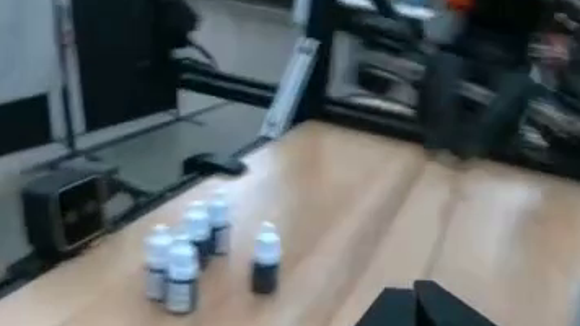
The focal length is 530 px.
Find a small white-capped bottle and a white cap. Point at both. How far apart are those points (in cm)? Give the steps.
Small white-capped bottle: at (160, 238), depth ≈ 31.8 cm
White cap: at (269, 245), depth ≈ 34.1 cm
Difference in the image plane ≈ 6.2 cm
Depth difference = 34.1 − 31.8 = 2.3 cm
Straight-line distance = √(difference in the image plane² + depth difference²) = √(6.2² + 2.3²) = 6.6 cm
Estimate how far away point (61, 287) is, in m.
0.328
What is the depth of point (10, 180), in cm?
225.9
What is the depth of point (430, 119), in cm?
34.0
